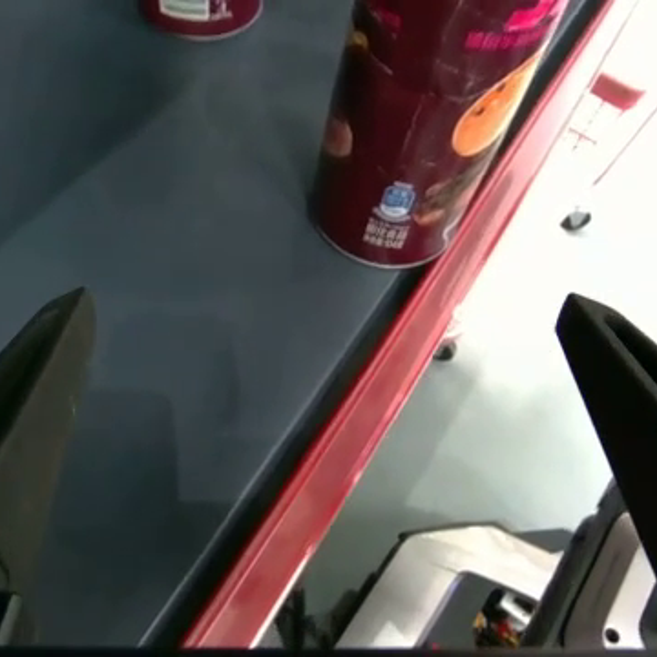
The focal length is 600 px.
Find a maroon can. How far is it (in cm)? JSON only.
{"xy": [438, 66], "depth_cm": 17.5}
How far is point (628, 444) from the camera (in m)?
0.103
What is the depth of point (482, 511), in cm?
118.5
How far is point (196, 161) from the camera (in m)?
0.275
